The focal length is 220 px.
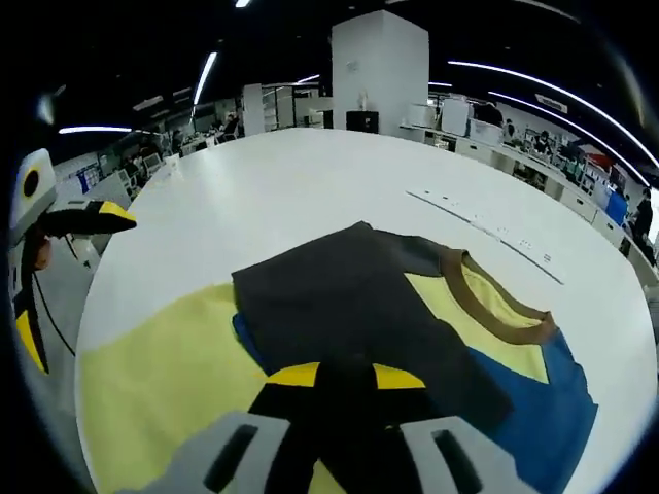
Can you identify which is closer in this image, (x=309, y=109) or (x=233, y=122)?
(x=233, y=122)

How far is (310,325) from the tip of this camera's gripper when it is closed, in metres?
0.038

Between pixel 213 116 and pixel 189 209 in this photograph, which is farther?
pixel 213 116

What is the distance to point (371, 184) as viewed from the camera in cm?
37.1

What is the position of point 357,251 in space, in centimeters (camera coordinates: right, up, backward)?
(1.6, 1.1, -20.7)

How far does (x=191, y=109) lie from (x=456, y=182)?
631.3 cm

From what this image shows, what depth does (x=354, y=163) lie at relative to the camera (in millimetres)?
496

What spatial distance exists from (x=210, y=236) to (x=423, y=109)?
2446 mm

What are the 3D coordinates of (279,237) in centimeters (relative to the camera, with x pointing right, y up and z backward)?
(-7.0, 3.0, -24.2)

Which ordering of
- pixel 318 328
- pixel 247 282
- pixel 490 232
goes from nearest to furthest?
pixel 318 328 < pixel 247 282 < pixel 490 232

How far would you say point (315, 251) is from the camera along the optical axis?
0.201 m

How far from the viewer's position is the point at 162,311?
15.2cm

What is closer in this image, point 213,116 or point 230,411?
point 230,411

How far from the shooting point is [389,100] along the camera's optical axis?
2073mm

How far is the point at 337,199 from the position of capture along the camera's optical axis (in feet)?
1.052

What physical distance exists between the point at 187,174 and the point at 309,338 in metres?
0.775

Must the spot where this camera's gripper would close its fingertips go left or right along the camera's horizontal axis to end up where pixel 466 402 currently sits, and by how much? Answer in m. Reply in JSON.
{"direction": "right", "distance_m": 0.065}

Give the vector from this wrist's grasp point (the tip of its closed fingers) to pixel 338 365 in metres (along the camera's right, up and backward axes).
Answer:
(-0.013, -0.002, 0.016)

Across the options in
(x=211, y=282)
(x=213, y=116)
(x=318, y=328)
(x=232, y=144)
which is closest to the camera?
(x=318, y=328)

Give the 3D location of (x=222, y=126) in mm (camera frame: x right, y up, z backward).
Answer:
(-2818, 3291, -3861)

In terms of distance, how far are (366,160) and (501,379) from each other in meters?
0.552

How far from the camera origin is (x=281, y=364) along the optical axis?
4.78 inches

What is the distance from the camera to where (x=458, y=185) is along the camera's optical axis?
1.311ft

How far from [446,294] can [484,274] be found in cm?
5.9

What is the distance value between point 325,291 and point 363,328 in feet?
0.140

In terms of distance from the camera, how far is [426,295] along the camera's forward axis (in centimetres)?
16.8

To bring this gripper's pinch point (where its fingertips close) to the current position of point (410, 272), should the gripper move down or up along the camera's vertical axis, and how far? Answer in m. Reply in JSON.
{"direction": "up", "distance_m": 0.048}
